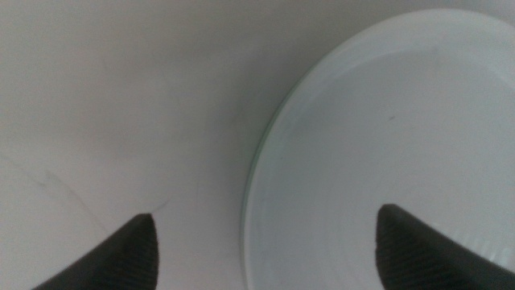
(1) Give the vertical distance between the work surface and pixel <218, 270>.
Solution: 0.0 centimetres.
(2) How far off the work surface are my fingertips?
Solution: 5.0 centimetres.
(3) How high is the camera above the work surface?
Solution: 16.6 centimetres.
